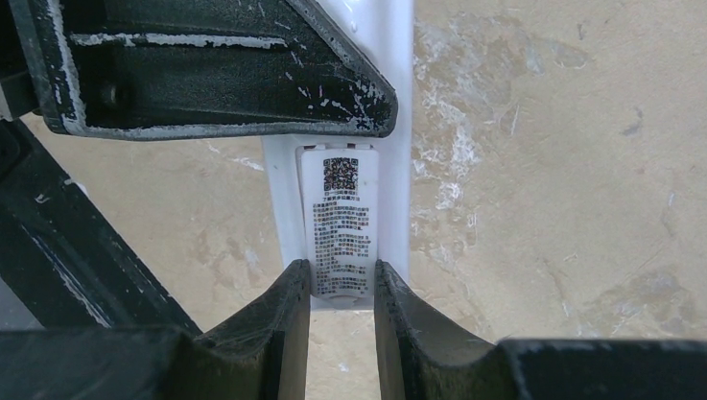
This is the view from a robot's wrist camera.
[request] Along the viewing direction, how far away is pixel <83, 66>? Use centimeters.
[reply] 9.3cm
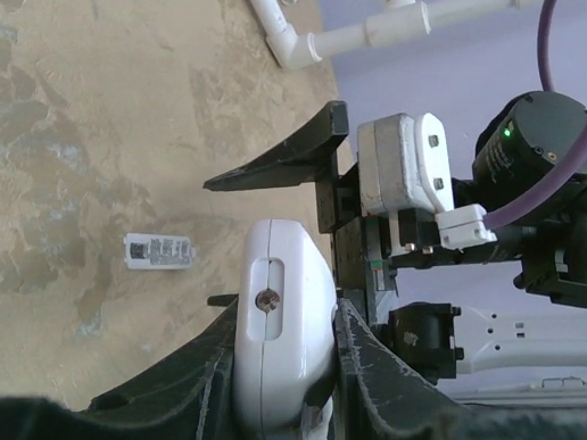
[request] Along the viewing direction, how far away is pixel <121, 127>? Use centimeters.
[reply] 33.8cm
